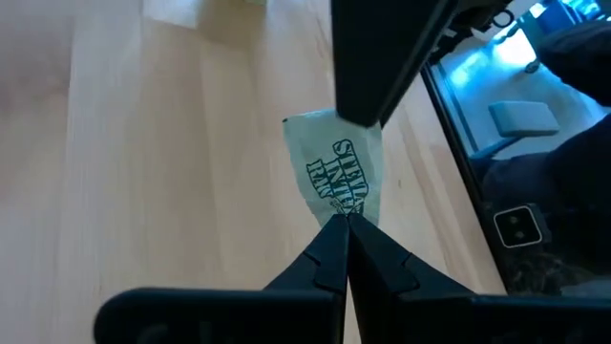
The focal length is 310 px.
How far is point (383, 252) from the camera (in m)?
0.074
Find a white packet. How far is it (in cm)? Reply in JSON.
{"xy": [334, 146], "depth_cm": 10.8}
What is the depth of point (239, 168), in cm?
25.7
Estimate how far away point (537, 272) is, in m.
0.380
